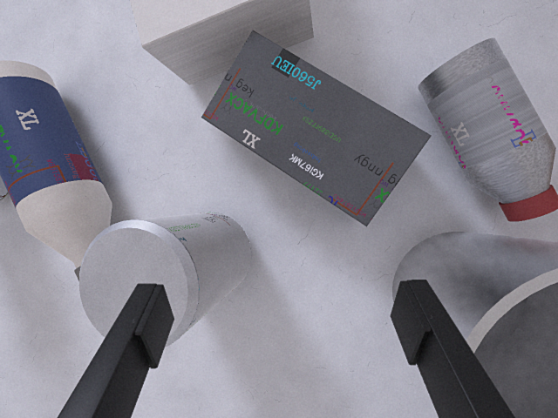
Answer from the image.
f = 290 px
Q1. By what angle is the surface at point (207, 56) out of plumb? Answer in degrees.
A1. 0

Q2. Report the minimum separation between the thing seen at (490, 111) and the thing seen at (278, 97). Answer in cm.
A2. 2.0

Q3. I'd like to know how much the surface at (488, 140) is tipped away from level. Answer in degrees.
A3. 34

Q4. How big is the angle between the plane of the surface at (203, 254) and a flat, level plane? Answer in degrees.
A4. 90

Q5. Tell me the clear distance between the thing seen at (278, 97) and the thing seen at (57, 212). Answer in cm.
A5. 11.8

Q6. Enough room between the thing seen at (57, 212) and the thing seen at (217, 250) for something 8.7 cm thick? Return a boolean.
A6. False

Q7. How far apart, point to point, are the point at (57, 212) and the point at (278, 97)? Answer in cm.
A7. 18.9

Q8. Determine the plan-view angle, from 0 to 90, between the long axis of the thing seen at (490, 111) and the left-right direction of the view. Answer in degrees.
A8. 63

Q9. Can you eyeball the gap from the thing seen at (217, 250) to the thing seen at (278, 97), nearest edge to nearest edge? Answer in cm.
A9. 6.0

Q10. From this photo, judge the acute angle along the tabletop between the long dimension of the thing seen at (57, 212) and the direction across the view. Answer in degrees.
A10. 62

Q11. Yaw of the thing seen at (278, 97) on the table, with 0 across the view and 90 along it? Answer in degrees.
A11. 34

